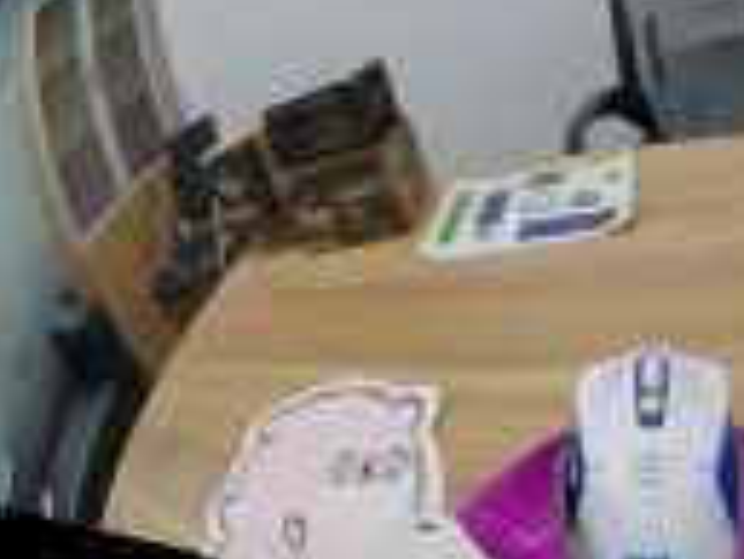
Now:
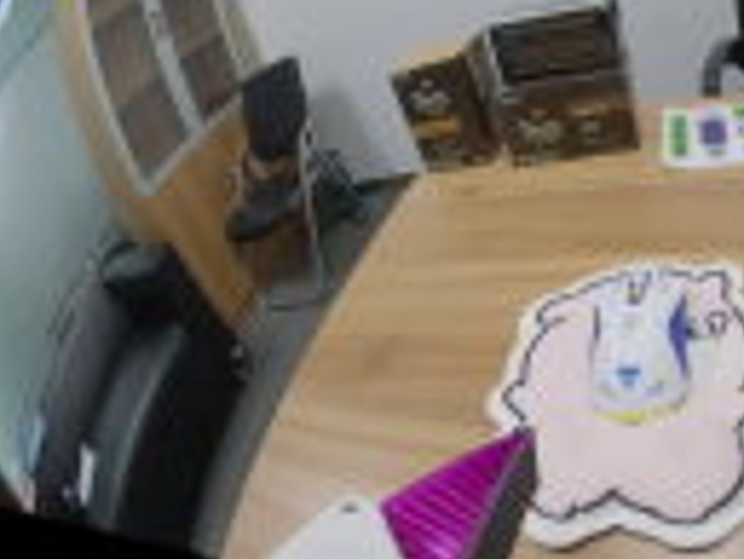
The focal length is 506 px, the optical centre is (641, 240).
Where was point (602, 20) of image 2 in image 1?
[349, 96]
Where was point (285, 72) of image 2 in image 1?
[205, 129]
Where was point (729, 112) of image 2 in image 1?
[521, 182]
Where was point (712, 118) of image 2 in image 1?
[501, 190]
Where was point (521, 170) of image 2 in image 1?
[309, 257]
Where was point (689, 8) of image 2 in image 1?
[584, 55]
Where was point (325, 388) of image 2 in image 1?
[138, 469]
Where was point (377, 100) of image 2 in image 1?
hidden
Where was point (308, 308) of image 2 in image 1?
hidden
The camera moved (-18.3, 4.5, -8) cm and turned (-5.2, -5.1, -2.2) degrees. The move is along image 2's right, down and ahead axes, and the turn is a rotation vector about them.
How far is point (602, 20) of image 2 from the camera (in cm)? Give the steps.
Same point in image 1: (349, 96)
Lens distortion: too large to triangulate
Depth ~ 47.5 cm
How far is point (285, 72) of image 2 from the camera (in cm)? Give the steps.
Same point in image 1: (205, 129)
Lens distortion: too large to triangulate
Depth ~ 150.7 cm
